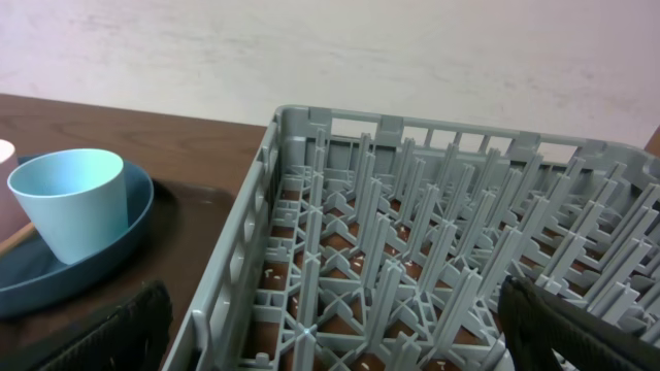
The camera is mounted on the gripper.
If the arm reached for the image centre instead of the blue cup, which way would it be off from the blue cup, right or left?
right
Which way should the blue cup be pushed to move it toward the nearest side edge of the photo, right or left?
left
